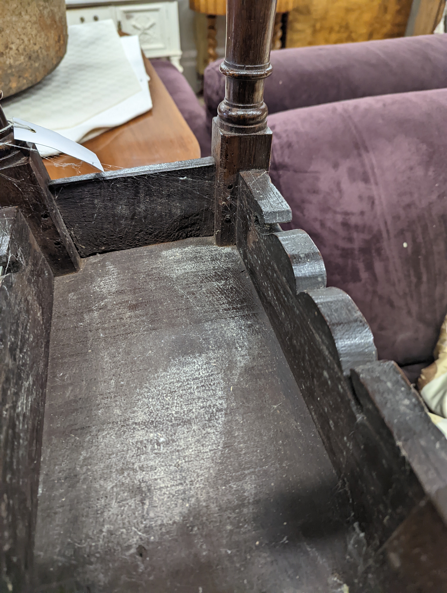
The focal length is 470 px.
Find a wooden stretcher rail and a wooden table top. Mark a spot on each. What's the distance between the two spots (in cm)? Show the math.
Wooden stretcher rail: at (138, 206), depth ≈ 54.1 cm
Wooden table top: at (137, 139), depth ≈ 87.6 cm
Offset in the image plane ≈ 20.1 cm
Depth offset = 87.6 - 54.1 = 33.5 cm
Total distance = √(offset in the image plane² + depth offset²) = √(20.1² + 33.5²) = 39.1 cm
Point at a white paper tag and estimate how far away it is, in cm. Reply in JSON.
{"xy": [53, 141], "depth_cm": 47.5}
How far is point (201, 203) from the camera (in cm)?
55.6
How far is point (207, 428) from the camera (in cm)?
42.7
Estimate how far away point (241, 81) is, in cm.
46.7
